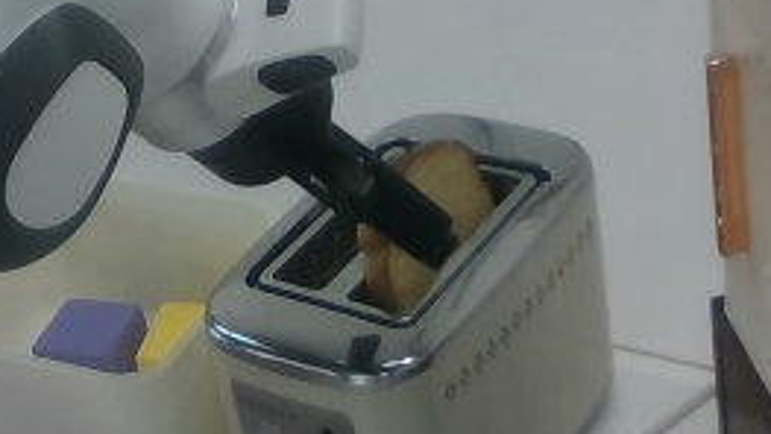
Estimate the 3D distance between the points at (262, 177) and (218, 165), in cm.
2.2
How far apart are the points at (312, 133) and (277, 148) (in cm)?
2.0
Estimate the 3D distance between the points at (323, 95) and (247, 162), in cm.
4.8
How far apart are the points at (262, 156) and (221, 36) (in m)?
0.081
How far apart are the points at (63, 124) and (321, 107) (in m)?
0.175
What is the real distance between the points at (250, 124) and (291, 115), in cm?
2.2
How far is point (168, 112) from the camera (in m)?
0.773
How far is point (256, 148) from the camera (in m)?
0.816
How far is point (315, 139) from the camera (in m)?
0.829
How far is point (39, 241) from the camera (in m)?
0.714
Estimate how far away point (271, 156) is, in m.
0.823
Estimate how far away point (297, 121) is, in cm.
81.8
